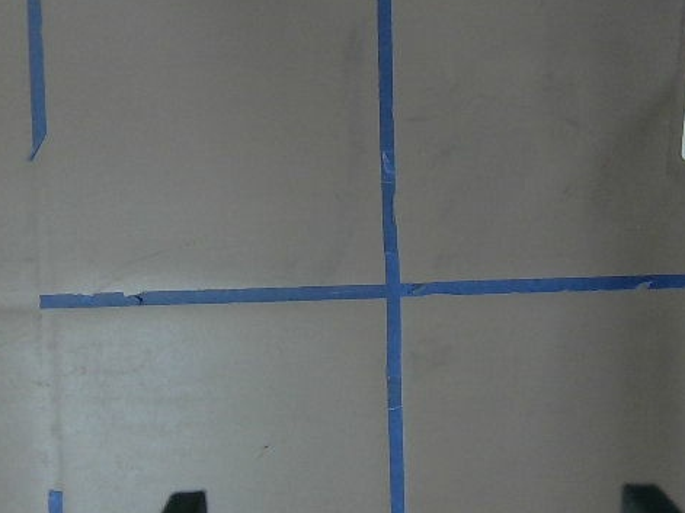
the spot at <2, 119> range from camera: 480 mm
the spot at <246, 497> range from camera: 489 mm
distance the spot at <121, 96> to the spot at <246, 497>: 299 mm
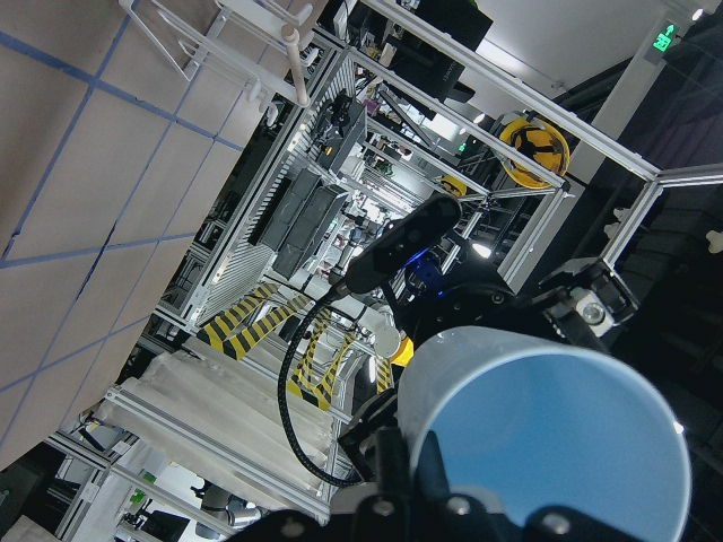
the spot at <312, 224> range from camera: 2137 mm
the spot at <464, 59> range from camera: 1206 mm
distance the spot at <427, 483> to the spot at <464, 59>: 1228 mm
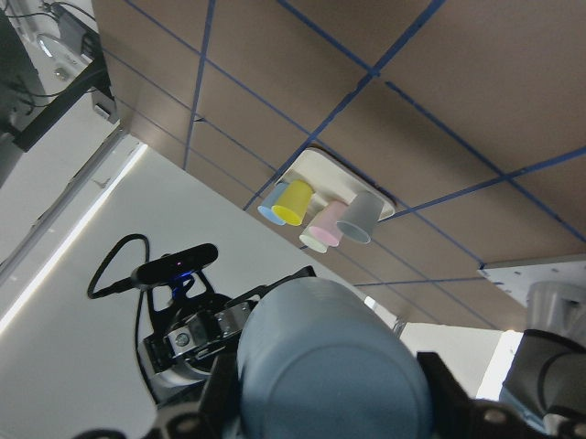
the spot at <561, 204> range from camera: 474 mm
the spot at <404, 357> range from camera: 130 mm
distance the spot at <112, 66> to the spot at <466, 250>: 678 mm
